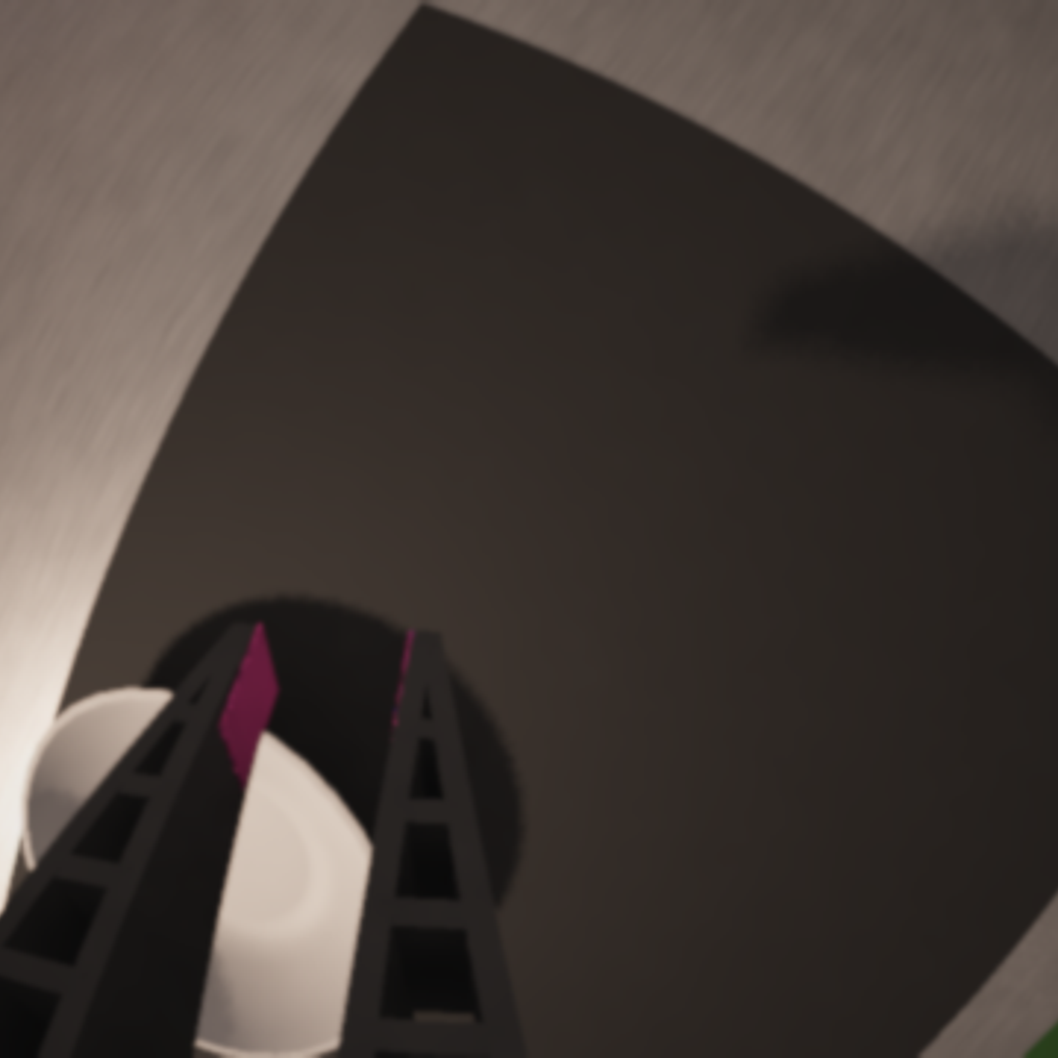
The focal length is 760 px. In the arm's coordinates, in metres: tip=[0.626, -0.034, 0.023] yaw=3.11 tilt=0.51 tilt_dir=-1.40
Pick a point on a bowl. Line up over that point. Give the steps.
Bowl: pixel (268, 889)
Spot straight below the gripper: (459, 570)
Gap right in the picture ≈ -0.073 m
Gap up in the picture ≈ -0.125 m
Picture right, in the arm's axes = (cos(yaw), sin(yaw)) = (cos(3.11), sin(3.11)) = (-1.000, 0.032)
Picture up, in the arm's axes = (-sin(yaw), cos(yaw)) = (-0.032, -1.000)
Move = gap right × picture right + gap up × picture up = -0.073 × (-1.000, 0.032) + (-0.125) × (-0.032, -1.000) = (0.077, 0.123) m
New position = tip + move = (0.626, -0.034) + (0.077, 0.123) = (0.703, 0.089) m
Distance to move = √(0.077² + 0.123²) = 0.145 m
Lined up already (within 0.02 m)? 0.145 ≥ 0.02, so no
